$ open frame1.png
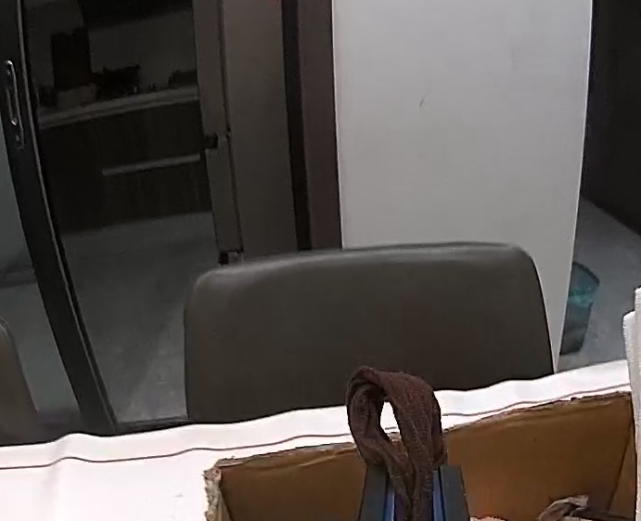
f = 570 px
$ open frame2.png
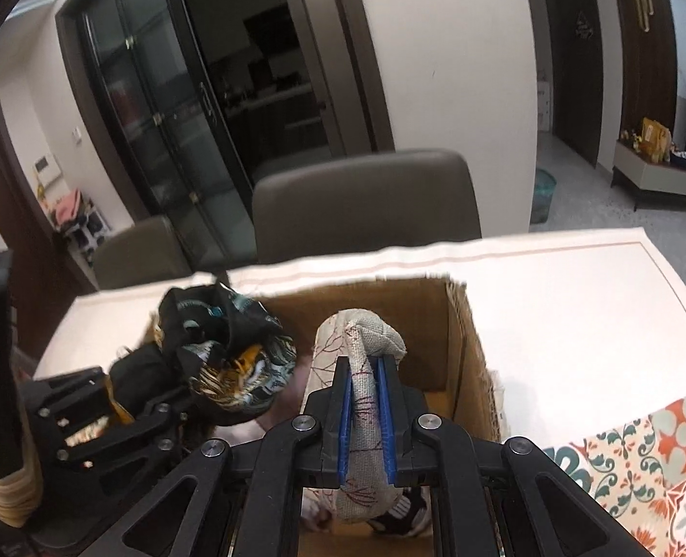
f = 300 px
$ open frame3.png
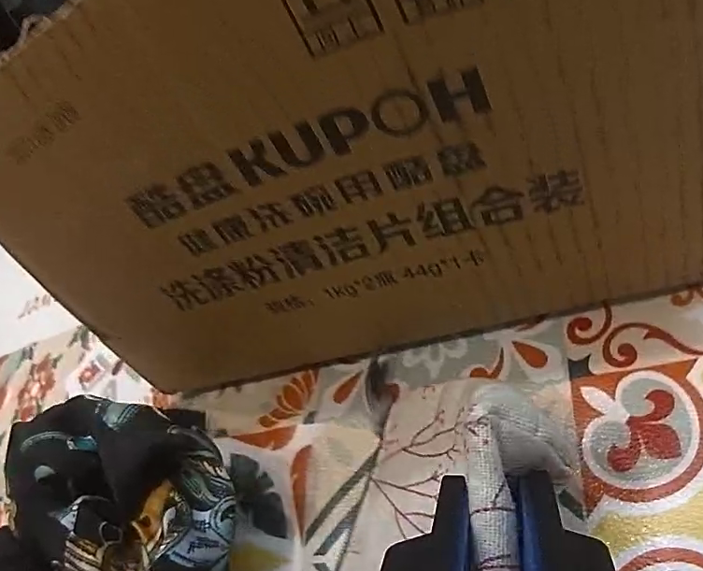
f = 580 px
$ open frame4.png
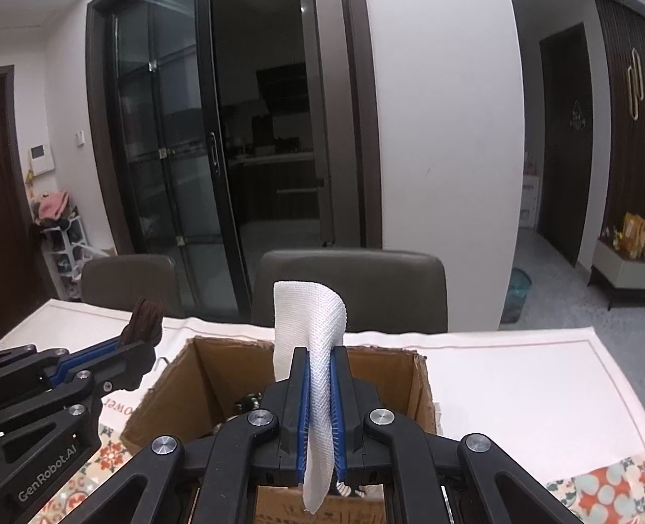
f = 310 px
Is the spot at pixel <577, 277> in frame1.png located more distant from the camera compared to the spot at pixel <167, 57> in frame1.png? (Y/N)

N

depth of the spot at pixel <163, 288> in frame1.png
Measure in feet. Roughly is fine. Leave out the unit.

8

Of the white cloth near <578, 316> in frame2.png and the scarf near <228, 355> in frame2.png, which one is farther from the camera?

white cloth

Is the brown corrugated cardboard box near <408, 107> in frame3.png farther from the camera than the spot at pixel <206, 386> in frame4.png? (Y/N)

N

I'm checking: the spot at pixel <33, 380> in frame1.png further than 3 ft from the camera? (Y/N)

Y

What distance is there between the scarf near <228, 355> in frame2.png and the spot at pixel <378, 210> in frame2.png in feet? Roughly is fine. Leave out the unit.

1

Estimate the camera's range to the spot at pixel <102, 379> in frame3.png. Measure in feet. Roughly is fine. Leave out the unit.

1

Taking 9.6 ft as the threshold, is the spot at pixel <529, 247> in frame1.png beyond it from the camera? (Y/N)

N

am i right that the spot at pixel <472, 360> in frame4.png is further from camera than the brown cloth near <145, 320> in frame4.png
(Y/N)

Y

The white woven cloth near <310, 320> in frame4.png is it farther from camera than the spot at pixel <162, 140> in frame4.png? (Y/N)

N

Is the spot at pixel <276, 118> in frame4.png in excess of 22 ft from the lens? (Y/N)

N

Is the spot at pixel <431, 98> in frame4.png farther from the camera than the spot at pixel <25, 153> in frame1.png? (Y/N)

N

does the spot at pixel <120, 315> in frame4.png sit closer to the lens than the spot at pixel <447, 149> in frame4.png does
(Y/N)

Y

